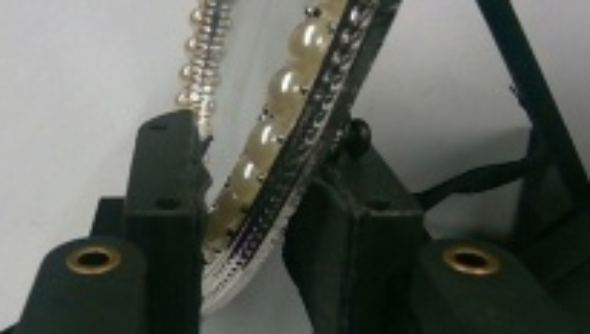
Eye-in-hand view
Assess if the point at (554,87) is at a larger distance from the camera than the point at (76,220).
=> yes
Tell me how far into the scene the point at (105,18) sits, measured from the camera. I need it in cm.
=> about 25.7 cm
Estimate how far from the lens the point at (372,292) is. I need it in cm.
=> about 8.5 cm
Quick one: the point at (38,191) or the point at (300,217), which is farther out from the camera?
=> the point at (38,191)
